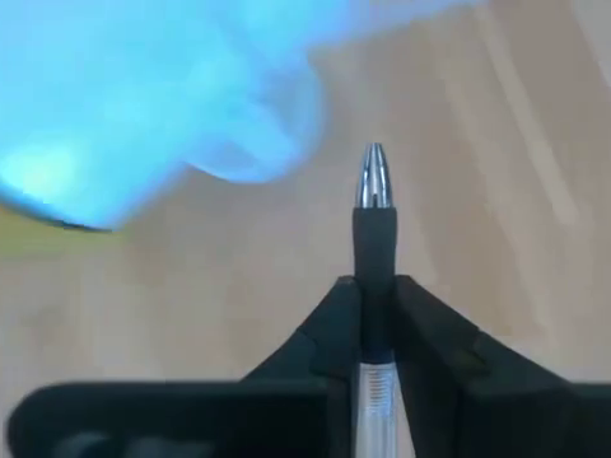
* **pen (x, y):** (372, 223)
